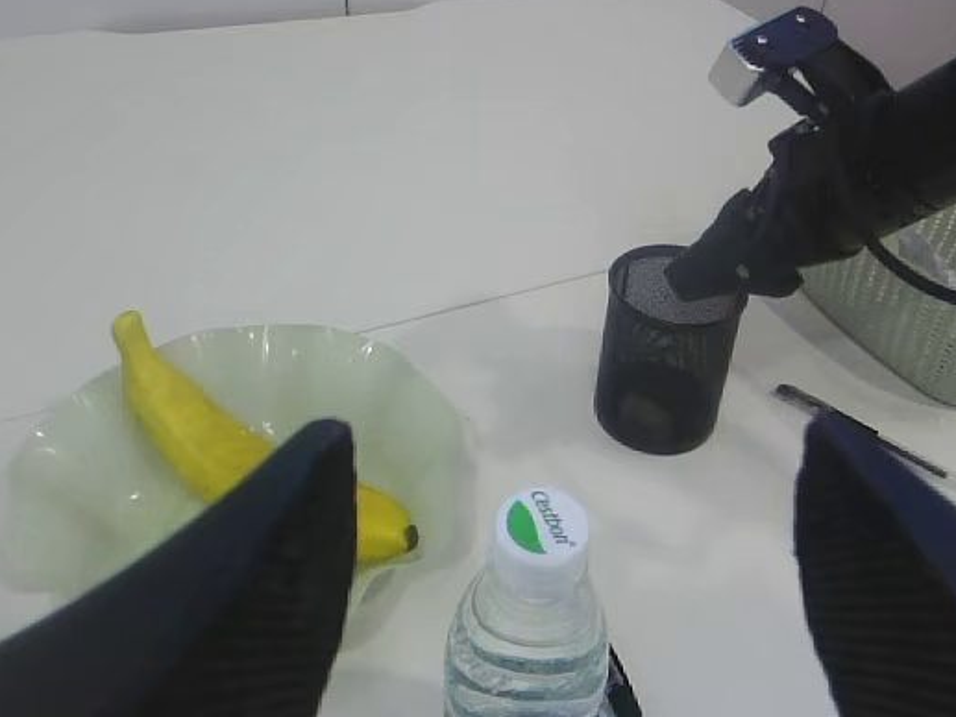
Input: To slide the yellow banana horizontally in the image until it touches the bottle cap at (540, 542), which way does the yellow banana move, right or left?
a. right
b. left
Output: a. right
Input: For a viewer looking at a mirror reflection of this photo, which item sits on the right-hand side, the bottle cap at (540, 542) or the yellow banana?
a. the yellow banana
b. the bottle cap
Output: a. the yellow banana
